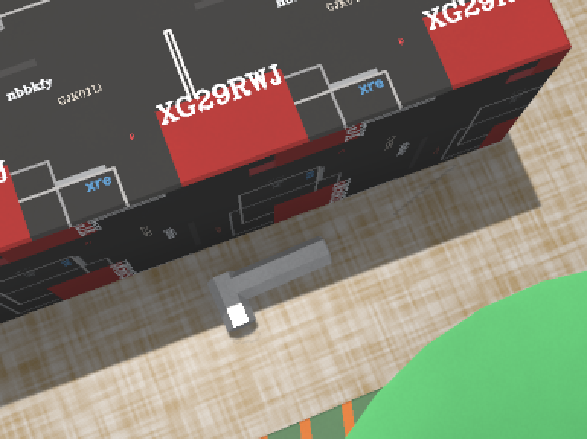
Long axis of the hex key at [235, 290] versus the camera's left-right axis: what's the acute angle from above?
24°.
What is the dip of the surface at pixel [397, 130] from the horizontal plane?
90°.
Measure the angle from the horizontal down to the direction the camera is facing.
76°.
